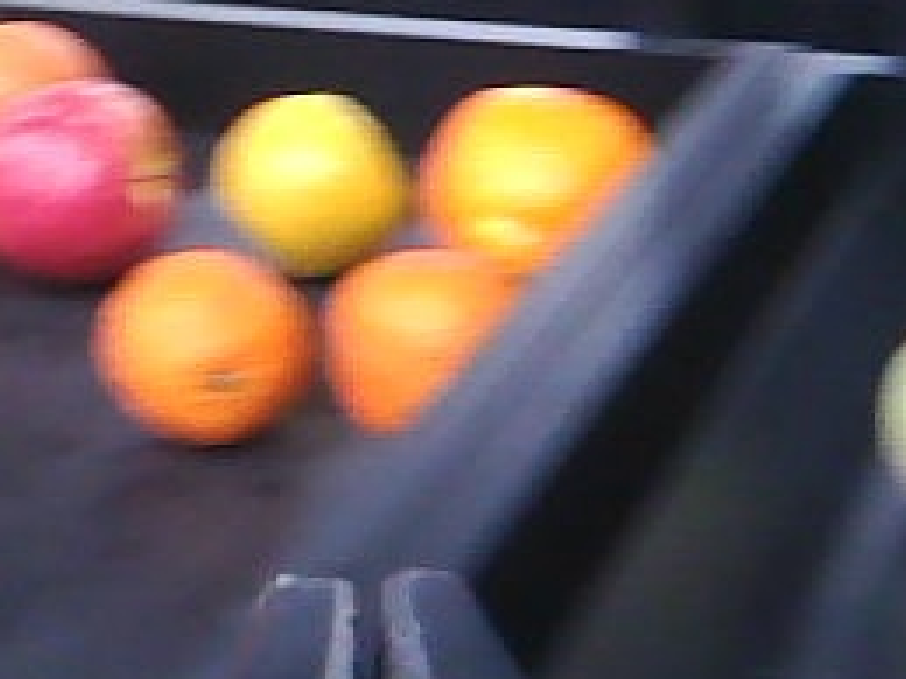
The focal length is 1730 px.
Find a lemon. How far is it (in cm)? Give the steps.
Pixel: (313, 180)
Opposite edges: (250, 240), (374, 116)
Span in the image = sqrt((374 - 250)^2 + (240 - 116)^2) = 175 px
Physical span: about 8.0 cm
Depth = focal length * physical span / span in the image = 1730 * 8.0 / 175 = 79.1 cm
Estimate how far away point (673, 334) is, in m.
0.606
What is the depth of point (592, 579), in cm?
54.2
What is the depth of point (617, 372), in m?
0.565
